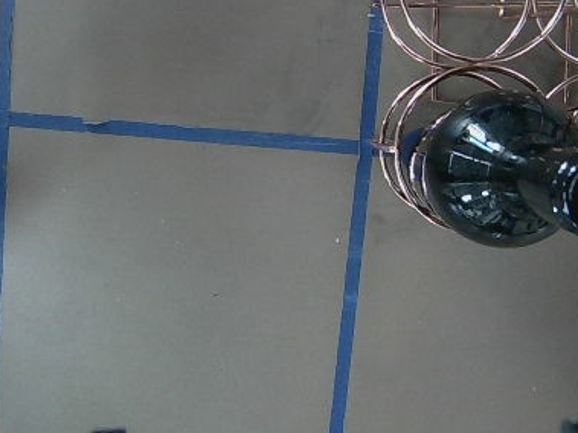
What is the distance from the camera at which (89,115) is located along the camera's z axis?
1.541 feet

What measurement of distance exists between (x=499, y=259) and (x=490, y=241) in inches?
6.90

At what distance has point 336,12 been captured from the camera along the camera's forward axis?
457 mm

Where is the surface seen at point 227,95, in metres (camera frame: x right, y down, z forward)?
(-0.041, -0.081, 0.467)

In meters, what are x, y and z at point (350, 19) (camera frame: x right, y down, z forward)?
(0.040, -0.130, 0.458)

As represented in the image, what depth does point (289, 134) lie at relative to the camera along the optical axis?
0.47 m

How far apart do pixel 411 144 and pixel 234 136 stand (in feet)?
0.51

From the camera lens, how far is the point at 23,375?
50.1 cm

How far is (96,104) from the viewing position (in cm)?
46.9

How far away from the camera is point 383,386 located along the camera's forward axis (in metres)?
0.50

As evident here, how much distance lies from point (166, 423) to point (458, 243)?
239mm

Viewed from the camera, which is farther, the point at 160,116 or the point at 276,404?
the point at 276,404

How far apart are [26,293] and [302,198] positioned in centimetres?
20.1

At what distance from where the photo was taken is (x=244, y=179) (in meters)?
0.48

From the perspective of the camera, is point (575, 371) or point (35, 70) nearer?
point (35, 70)

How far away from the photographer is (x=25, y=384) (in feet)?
1.65

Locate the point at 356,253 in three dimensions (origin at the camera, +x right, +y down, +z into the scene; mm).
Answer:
(46, 25, 484)

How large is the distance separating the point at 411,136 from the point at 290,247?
0.15m

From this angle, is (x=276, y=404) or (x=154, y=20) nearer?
(x=154, y=20)

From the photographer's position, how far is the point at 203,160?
1.555ft

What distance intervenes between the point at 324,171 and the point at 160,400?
0.20m
